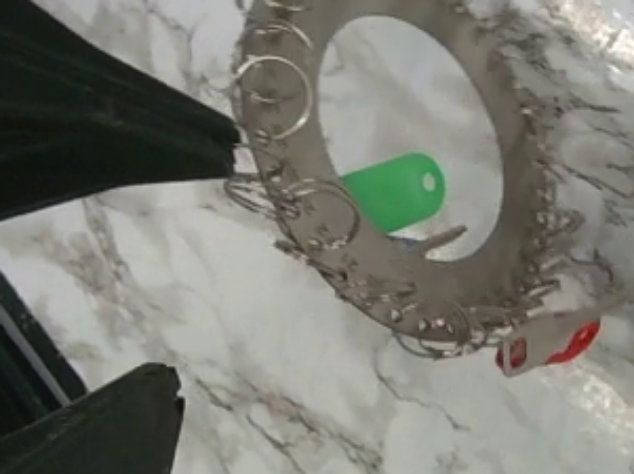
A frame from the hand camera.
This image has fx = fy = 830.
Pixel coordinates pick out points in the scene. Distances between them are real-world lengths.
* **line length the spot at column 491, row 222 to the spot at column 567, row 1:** 95 mm
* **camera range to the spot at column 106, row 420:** 122 mm
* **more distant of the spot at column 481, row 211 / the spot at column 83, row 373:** the spot at column 83, row 373
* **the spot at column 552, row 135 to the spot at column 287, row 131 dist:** 152 mm
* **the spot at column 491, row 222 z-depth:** 346 mm
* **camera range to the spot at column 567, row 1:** 329 mm
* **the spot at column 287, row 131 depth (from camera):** 218 mm
